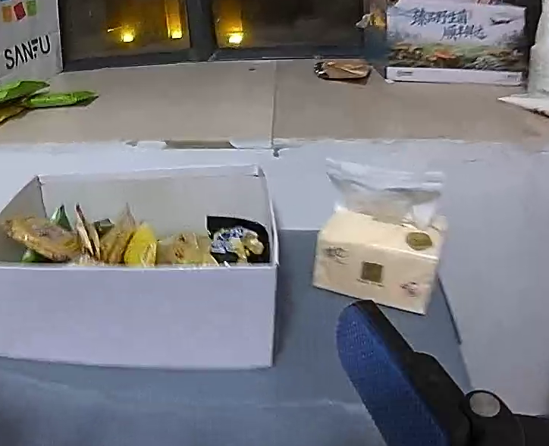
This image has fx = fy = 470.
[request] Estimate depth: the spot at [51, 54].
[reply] about 99.5 cm
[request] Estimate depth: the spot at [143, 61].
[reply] about 106.5 cm
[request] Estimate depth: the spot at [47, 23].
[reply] about 96.1 cm
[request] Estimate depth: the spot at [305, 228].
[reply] about 64.5 cm
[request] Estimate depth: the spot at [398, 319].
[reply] about 48.3 cm
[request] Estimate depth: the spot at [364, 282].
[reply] about 49.7 cm
